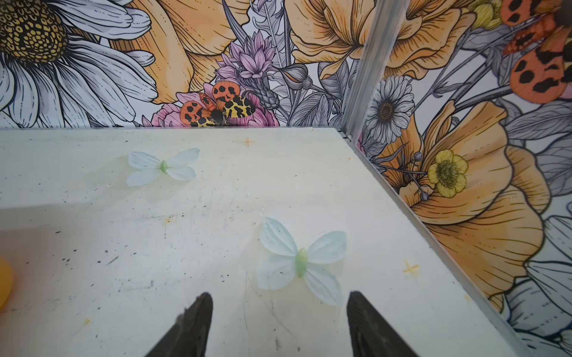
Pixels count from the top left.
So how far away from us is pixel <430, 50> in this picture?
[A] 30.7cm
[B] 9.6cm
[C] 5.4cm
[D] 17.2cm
A
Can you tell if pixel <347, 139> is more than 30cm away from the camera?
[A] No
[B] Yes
B
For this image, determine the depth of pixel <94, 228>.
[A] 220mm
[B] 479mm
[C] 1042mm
A
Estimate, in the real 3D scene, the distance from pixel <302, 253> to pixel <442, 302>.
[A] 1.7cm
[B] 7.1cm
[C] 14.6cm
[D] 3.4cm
C
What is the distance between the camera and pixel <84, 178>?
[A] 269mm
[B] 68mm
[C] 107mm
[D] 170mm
A
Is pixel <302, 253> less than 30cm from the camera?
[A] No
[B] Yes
B
